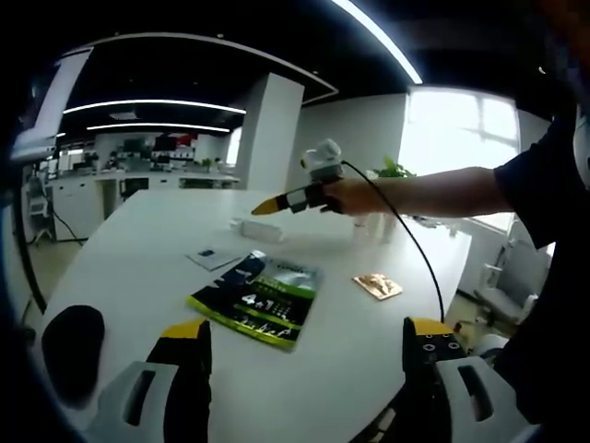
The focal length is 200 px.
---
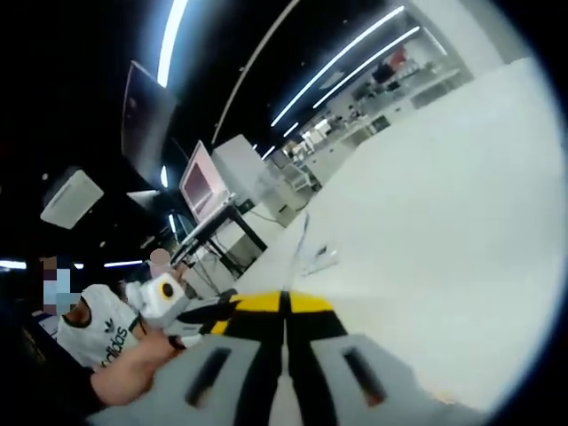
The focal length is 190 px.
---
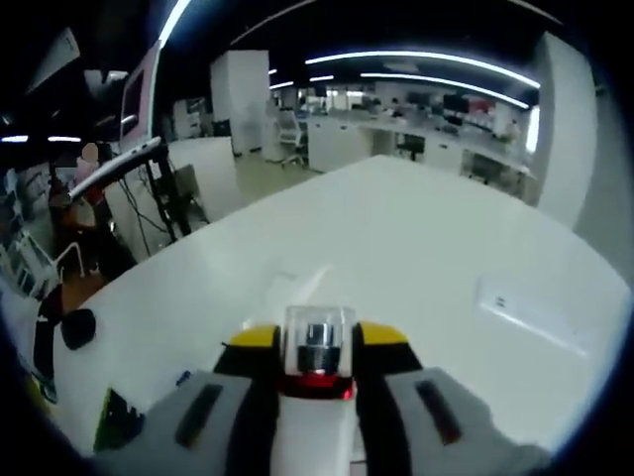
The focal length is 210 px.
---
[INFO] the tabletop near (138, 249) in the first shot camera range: 0.227 m
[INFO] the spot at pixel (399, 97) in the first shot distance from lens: 2.082 m
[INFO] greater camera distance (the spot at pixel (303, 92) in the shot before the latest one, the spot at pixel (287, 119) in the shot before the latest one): the spot at pixel (287, 119) in the shot before the latest one
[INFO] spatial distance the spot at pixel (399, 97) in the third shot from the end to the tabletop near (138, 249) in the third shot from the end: 3.184 m
